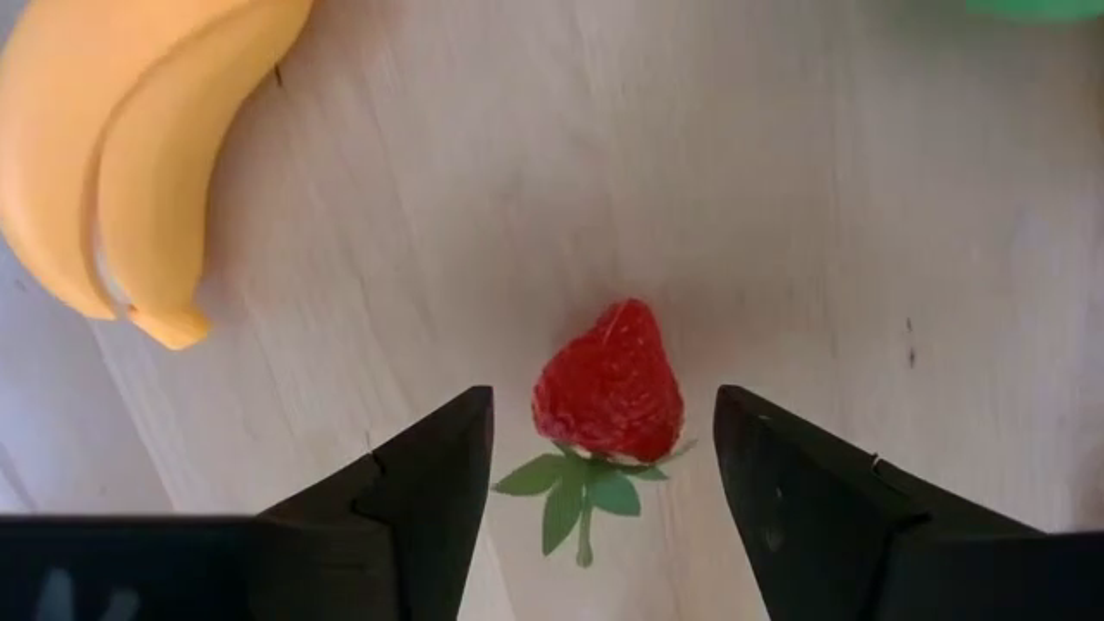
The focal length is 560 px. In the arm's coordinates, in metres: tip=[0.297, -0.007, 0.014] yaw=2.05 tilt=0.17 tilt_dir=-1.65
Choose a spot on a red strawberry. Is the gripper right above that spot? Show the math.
Red strawberry: at (608, 383)
Spot straight below the gripper: (608, 413)
Error right in the image ≈ 0.000 m
Error up in the image ≈ 0.008 m
Image right, in the arm's axes = (cos(yaw), sin(yaw)) = (cos(2.05), sin(2.05)) = (-0.461, 0.887)
Image up, in the arm's axes = (-sin(yaw), cos(yaw)) = (-0.887, -0.461)
Move = error right × image right + error up × image up = 0.000 × (-0.461, 0.887) + 0.008 × (-0.887, -0.461) = (-0.007, -0.004) m
New position = tip + move = (0.297, -0.007) + (-0.007, -0.004) = (0.290, -0.011) m
Length of the move = √((-0.007)² + (-0.004)²) = 0.008 m
Lined up (within 0.02 m)? 0.008 < 0.02, so yes
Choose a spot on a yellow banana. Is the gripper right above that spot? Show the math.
Yellow banana: at (121, 156)
Spot straight below the gripper: (608, 413)
Error right in the image ≈ -0.087 m
Error up in the image ≈ 0.049 m
Image right, in the arm's axes = (cos(yaw), sin(yaw)) = (cos(2.05), sin(2.05)) = (-0.461, 0.887)
Image up, in the arm's axes = (-sin(yaw), cos(yaw)) = (-0.887, -0.461)
Move = error right × image right + error up × image up = -0.087 × (-0.461, 0.887) + 0.049 × (-0.887, -0.461) = (-0.003, -0.100) m
New position = tip + move = (0.297, -0.007) + (-0.003, -0.100) = (0.294, -0.107) m
Length of the move = √((-0.003)² + (-0.100)²) = 0.100 m
Lined up (within 0.02 m)? 0.100 ≥ 0.02, so no
